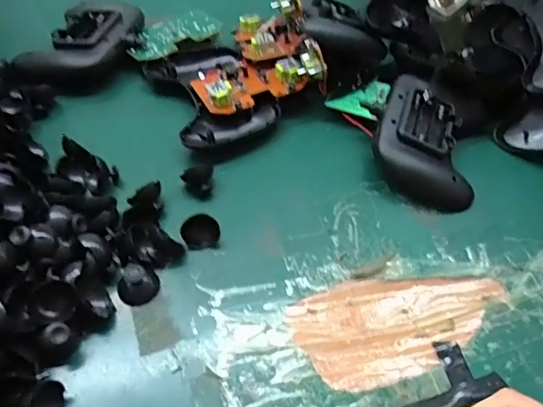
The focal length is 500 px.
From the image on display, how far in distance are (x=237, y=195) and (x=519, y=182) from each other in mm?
234

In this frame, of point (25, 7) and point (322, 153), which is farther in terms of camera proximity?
point (25, 7)

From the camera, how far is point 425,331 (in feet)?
1.083

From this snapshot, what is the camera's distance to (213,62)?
18.36 inches

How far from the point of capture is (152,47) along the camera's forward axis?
18.30 inches

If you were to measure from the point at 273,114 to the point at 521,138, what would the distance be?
218 millimetres

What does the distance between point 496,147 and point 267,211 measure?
8.39 inches

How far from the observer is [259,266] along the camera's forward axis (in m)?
0.355

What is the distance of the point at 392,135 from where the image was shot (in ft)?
1.289

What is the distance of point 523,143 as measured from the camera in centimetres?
43.2

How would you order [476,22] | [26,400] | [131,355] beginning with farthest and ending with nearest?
[476,22] → [131,355] → [26,400]

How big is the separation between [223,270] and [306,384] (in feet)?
0.313

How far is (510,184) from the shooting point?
0.409m

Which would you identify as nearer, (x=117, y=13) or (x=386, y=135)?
(x=386, y=135)

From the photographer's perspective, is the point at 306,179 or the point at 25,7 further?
the point at 25,7

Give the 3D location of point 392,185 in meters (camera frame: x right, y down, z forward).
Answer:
(0.096, -0.015, 0.397)

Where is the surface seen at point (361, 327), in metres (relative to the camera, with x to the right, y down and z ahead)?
(0.059, 0.081, 0.329)

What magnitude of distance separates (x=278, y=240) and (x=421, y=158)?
128 mm

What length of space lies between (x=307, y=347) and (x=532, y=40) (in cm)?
32.1

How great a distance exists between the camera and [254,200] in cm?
39.1

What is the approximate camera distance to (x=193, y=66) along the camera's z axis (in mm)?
462

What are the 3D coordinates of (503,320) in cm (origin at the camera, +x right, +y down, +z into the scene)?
(15.7, 7.9, 33.4)

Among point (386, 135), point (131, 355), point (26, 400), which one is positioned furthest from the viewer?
point (386, 135)
